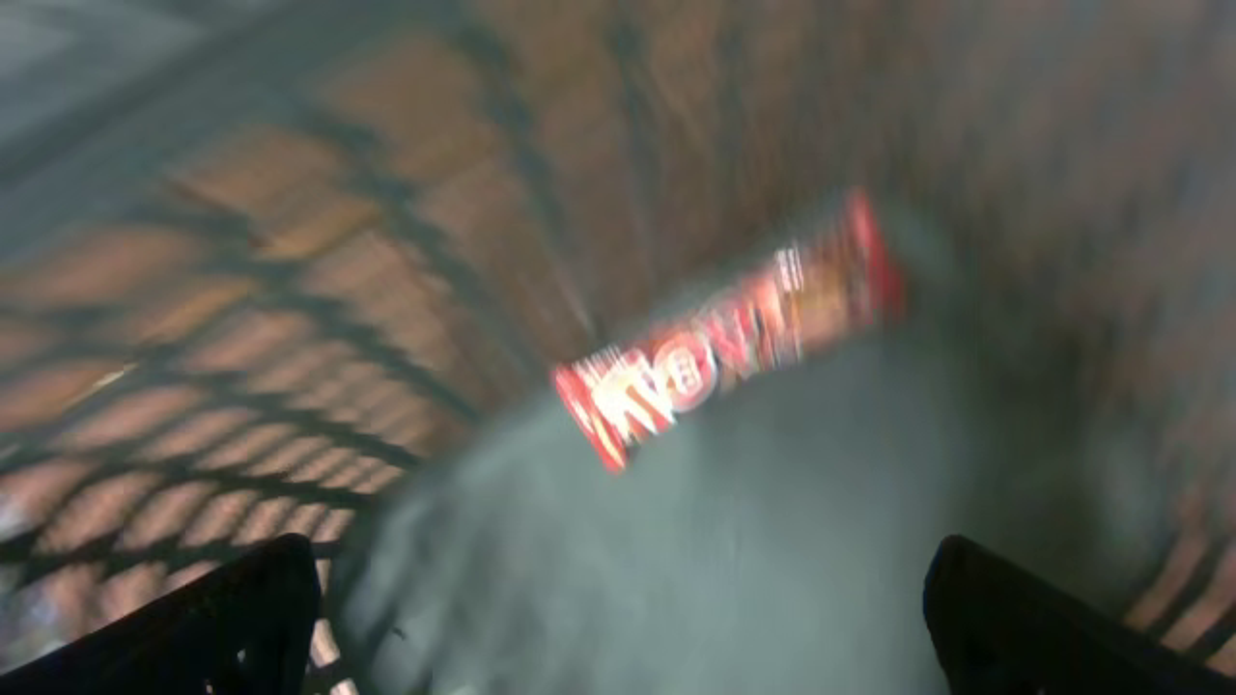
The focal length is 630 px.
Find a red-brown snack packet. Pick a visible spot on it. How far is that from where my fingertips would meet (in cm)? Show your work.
Where the fingertips would meet: pixel (616, 569), depth ≈ 9.5 cm
Red-brown snack packet: pixel (821, 290), depth ≈ 31.3 cm
Ahead = object depth − fingertip depth = 31.3 − 9.5 = 21.8 cm
Right of the fingertips ≈ 10.1 cm
Down from the fingertips ≈ -6.2 cm
Straight-line distance = √(ahead² + right² + down²) = √(21.8² + 10.1² + (-6.2)²) = 24.8 cm
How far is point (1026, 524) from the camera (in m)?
0.289
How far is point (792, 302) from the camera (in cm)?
31.2
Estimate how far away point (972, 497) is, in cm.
29.5
